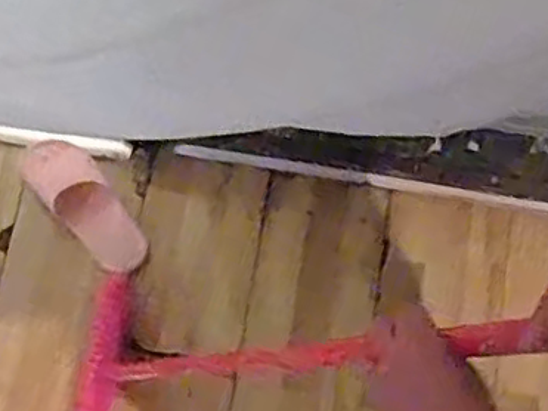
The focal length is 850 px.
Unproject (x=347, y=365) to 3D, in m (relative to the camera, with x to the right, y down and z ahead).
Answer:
(0.119, 0.259, 1.380)

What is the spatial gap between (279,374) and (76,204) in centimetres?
43.0

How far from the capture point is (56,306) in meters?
1.379

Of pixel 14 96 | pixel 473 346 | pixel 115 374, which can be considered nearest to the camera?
pixel 473 346

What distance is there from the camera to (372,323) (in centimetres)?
139.5

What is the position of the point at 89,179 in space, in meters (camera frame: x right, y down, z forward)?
(-0.298, -0.042, 1.369)

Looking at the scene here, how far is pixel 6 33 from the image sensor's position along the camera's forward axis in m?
0.627

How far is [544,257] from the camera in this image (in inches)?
54.72

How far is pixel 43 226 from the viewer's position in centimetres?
138.9

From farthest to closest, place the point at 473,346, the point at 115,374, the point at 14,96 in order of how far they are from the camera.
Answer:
1. the point at 115,374
2. the point at 14,96
3. the point at 473,346

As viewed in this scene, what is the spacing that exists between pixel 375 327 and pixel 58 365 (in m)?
0.517

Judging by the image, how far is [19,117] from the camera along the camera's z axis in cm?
84.8

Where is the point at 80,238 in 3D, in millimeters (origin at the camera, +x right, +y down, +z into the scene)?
(-315, 54, 1381)

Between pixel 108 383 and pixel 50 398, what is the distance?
0.095 metres

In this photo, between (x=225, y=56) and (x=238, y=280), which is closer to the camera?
(x=225, y=56)

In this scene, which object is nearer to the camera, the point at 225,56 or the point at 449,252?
the point at 225,56

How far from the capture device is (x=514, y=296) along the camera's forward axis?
1.383 metres

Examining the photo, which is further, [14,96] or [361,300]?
[361,300]

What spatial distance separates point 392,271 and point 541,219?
0.841ft

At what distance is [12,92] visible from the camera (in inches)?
29.92

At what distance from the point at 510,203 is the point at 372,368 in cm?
35.1

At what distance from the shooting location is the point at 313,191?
4.629 ft

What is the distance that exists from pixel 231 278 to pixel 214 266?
3.3cm
